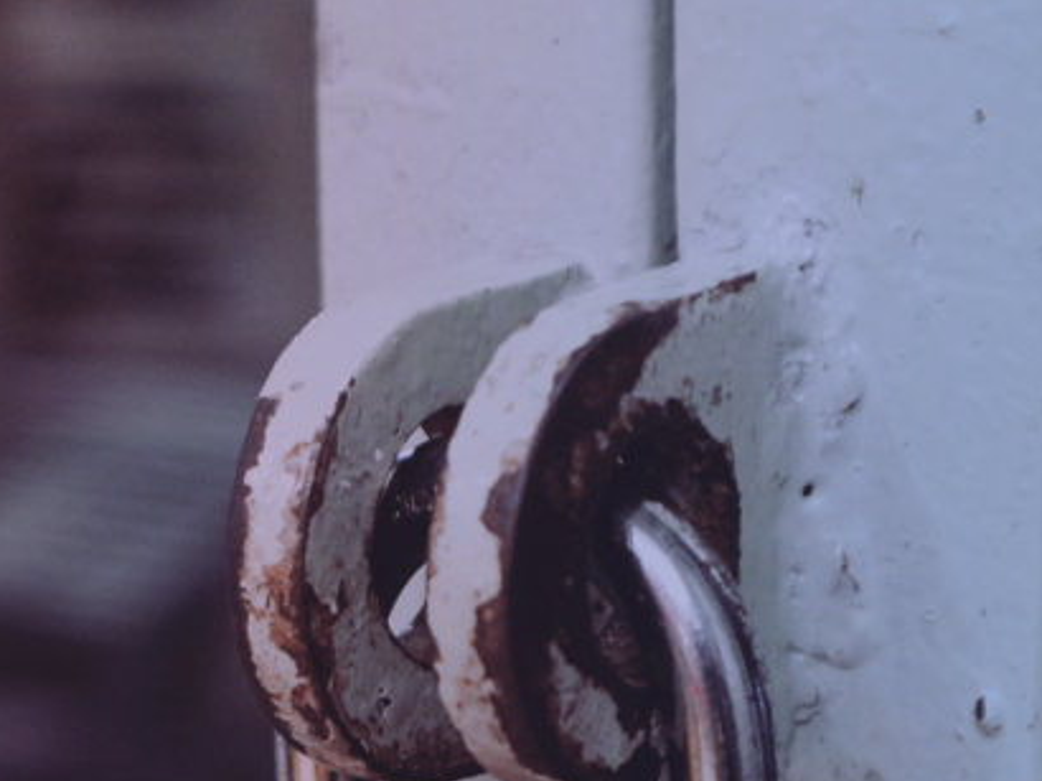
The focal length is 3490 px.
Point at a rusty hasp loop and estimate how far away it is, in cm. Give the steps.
Position in the image: (568, 520)
Edges: (509, 779), (682, 263)
Apparent span = √((682 - 509)² + (779 - 263)²) = 544 px
Real span ≈ 3.7 cm
Depth = focal length · real span / apparent span = 3490 · 3.7 / 544 = 23.7 cm
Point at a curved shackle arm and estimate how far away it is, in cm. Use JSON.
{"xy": [715, 759], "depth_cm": 24.6}
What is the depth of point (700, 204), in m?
0.257
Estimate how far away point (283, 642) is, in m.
0.246
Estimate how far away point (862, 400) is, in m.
0.251
